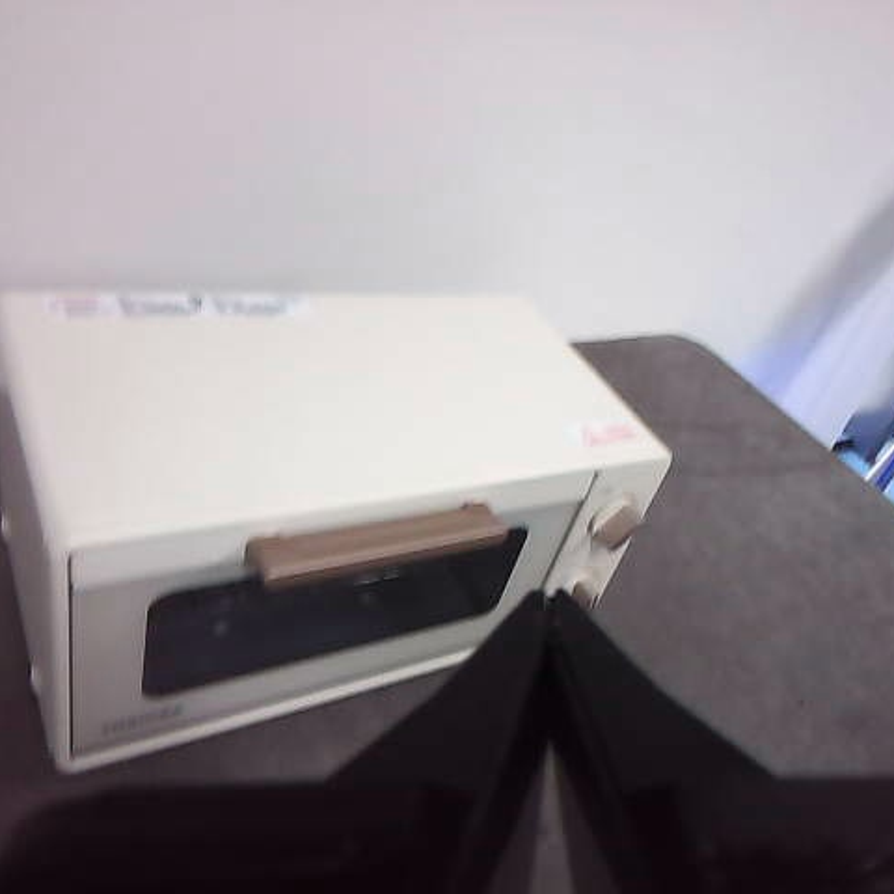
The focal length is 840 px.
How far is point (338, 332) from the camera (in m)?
0.557
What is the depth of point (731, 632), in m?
0.758
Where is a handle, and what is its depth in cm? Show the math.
Location: (343, 550)
Endpoints: (253, 565), (503, 525)
Size in pixels = sqrt((503 - 253)^2 + (565 - 525)^2) = 253 px
Physical size: about 13.6 cm
Distance = focal length * physical size / size in pixels = 840 * 13.6 / 253 = 45.2 cm
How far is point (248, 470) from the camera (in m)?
0.427
